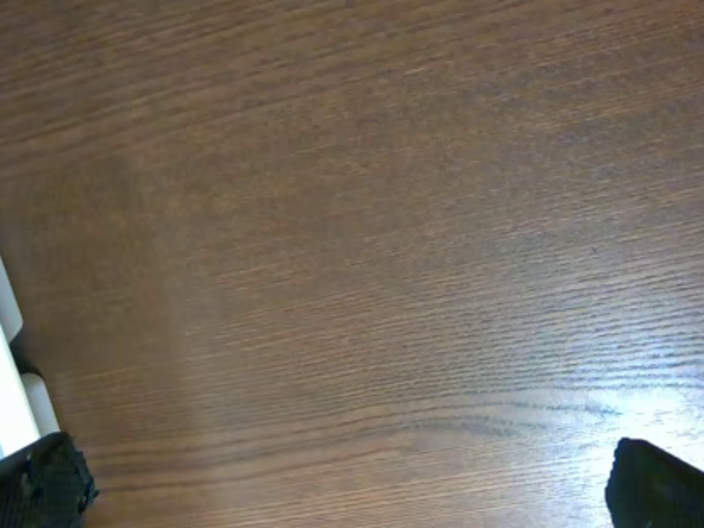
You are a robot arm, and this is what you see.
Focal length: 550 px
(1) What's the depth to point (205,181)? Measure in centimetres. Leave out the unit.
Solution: 23.6
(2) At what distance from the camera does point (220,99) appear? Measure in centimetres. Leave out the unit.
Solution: 22.6
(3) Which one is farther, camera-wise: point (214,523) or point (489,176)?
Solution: point (214,523)
